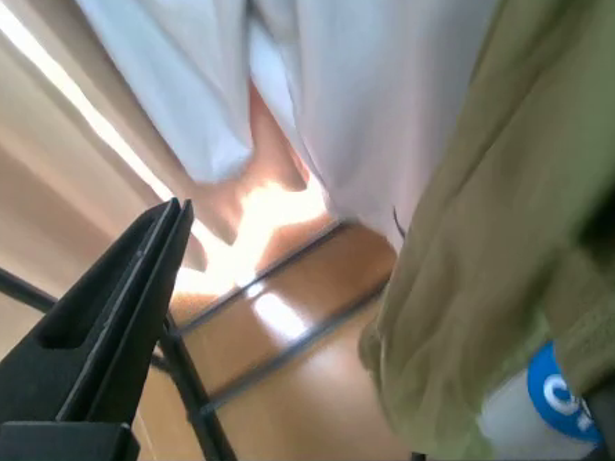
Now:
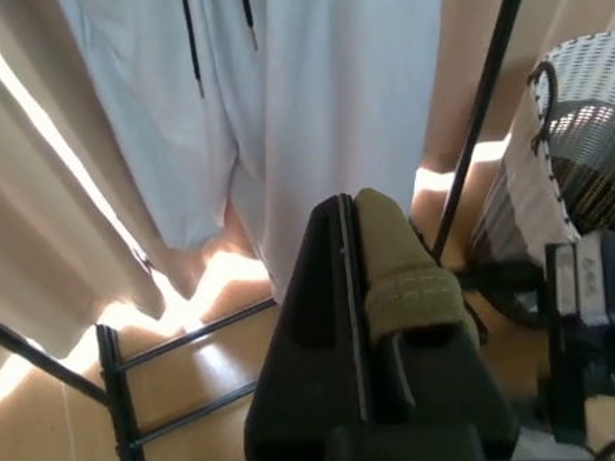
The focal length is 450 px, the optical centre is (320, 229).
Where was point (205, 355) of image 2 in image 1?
[264, 307]
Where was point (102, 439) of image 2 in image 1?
[171, 409]
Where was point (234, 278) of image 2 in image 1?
[281, 218]
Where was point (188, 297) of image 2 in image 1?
[230, 241]
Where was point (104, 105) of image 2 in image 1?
out of view
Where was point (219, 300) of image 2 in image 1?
[270, 245]
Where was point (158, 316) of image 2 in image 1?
[202, 268]
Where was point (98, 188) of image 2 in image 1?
[99, 109]
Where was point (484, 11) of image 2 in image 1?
out of view
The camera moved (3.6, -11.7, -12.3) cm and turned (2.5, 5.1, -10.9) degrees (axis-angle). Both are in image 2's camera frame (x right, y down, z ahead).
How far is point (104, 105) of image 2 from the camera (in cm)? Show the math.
Same point in image 1: out of view, so can't triangulate
Depth ≈ 55.7 cm
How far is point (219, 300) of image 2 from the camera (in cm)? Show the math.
Same point in image 1: (270, 245)
Lens distortion: small
Corrected for the turn = (270, 245) rotated by (-2.5, -5.1, 10.9) degrees = (225, 251)
Parallax in y = 251 - 300 = -49 px
Pixels from centre = 251 - 229 = 22 px
Depth = (focal length · move down - pixels from centre · move ahead) / parallax = (450 · (-11.7) - 22 · (-12.3)) / (-49) = (-5265 - (-270.6)) / (-49) = -4994.4 / (-49) = 101.9 cm
